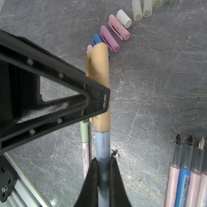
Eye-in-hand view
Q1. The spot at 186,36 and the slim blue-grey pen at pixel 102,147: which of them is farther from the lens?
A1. the spot at 186,36

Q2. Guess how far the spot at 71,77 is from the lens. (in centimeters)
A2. 7.4cm

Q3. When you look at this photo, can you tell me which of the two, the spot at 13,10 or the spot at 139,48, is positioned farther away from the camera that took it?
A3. the spot at 13,10

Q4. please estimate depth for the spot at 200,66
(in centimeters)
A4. 17.3cm

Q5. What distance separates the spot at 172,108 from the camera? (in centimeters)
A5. 18.2cm

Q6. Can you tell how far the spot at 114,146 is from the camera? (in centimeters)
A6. 21.0cm

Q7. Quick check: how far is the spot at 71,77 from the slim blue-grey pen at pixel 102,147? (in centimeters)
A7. 5.1cm

